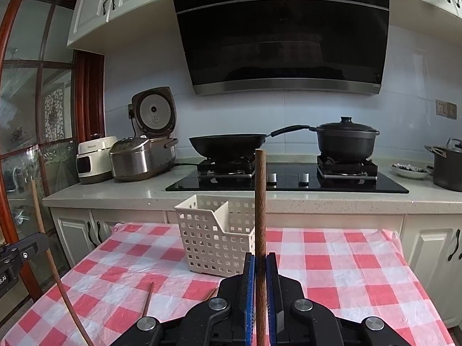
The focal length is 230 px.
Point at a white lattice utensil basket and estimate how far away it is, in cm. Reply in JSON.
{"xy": [216, 224], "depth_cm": 38.9}
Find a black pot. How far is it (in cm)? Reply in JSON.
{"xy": [345, 140], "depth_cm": 72.0}
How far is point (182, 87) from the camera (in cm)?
107.3
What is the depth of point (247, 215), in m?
0.46
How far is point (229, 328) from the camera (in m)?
0.06
